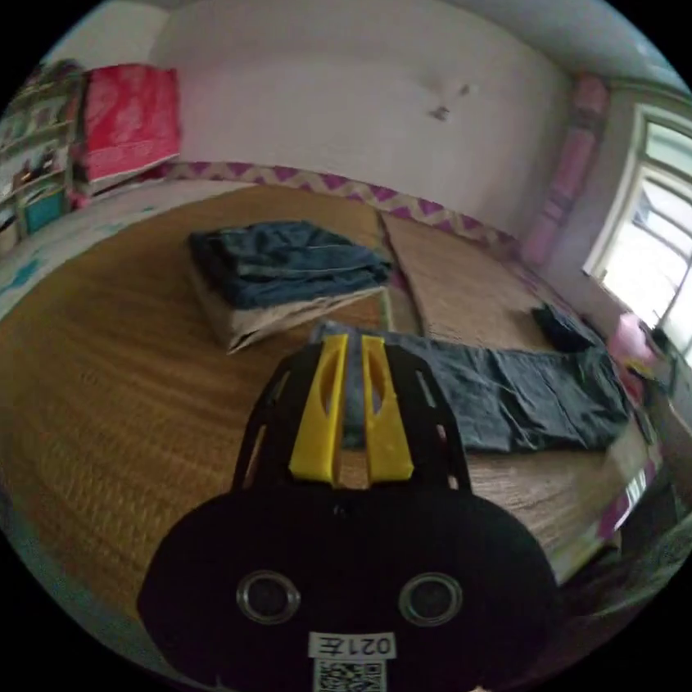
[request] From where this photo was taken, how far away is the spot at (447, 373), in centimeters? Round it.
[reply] Looking through the camera, the spot at (447, 373) is about 47cm away.
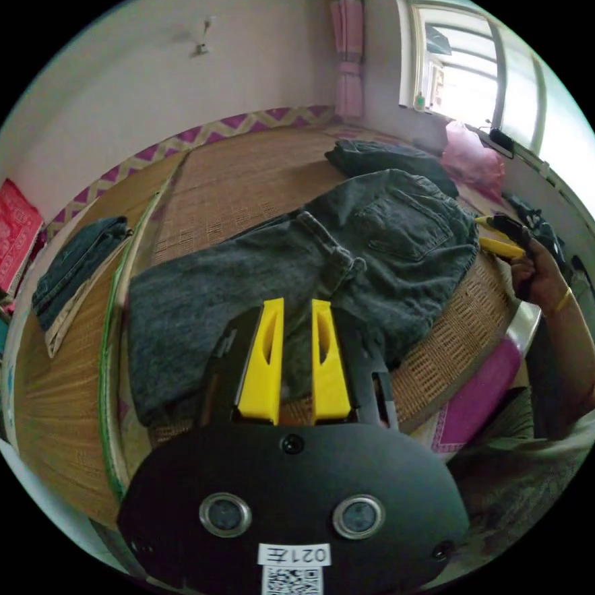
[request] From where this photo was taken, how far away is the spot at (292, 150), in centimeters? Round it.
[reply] Looking through the camera, the spot at (292, 150) is about 87cm away.
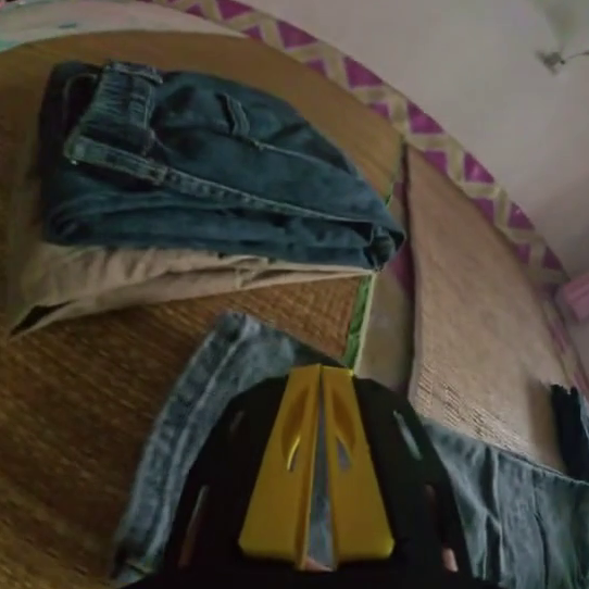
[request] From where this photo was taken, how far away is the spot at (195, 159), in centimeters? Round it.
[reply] Looking through the camera, the spot at (195, 159) is about 29cm away.
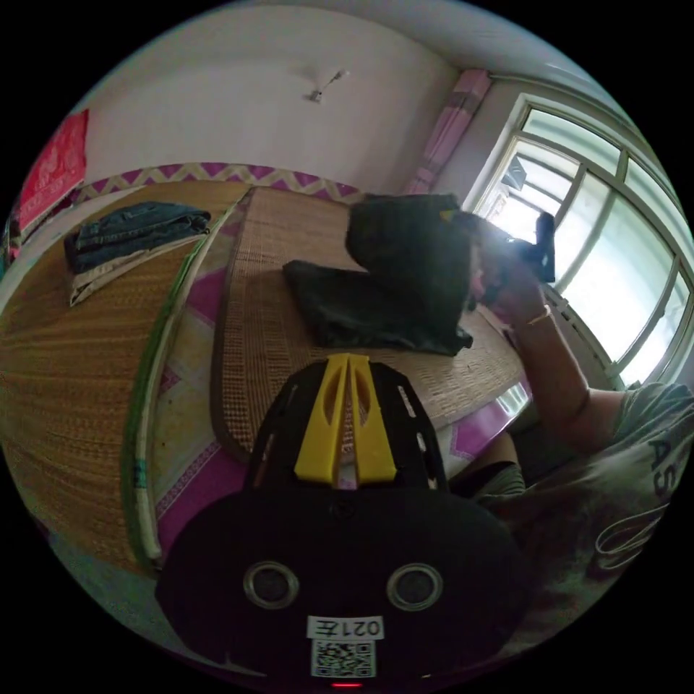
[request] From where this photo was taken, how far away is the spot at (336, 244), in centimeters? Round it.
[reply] Looking through the camera, the spot at (336, 244) is about 83cm away.
